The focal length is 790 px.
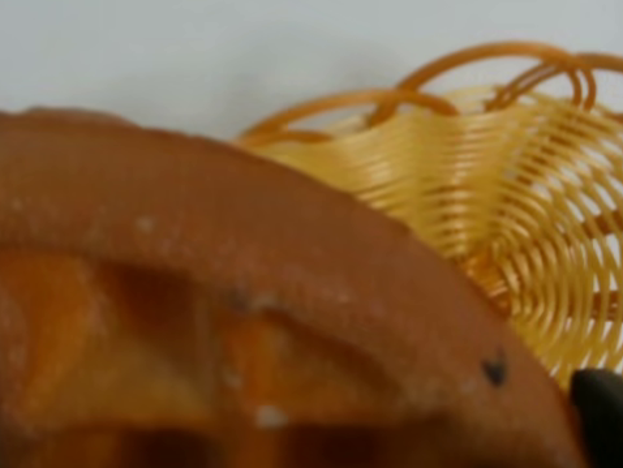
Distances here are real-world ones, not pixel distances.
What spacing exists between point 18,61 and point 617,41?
0.164m

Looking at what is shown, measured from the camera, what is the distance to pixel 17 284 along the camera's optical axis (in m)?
0.075

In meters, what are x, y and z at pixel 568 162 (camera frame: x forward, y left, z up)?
(0.210, -0.067, 0.019)

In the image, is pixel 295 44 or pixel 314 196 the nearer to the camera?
pixel 314 196

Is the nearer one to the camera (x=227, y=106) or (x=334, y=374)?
(x=334, y=374)

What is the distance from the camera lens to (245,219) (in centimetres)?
7.3

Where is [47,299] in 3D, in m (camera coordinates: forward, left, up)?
(0.076, 0.025, -0.006)

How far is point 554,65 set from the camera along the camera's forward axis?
19.8 cm

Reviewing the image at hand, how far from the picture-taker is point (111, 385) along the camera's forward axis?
0.252 ft

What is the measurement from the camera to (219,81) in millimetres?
201

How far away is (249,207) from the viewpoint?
0.242 feet

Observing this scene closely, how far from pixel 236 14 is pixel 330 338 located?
14.6 cm

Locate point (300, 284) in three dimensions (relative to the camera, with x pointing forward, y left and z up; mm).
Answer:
(72, 1, -5)

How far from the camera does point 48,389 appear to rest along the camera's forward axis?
7.7 centimetres

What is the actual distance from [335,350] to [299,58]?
14.5cm

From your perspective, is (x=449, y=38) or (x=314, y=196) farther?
(x=449, y=38)

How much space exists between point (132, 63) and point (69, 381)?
131 millimetres

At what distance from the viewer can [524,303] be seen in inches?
8.62

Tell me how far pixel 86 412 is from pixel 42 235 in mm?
18

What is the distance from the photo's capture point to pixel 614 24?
231mm

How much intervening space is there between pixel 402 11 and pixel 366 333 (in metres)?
0.158
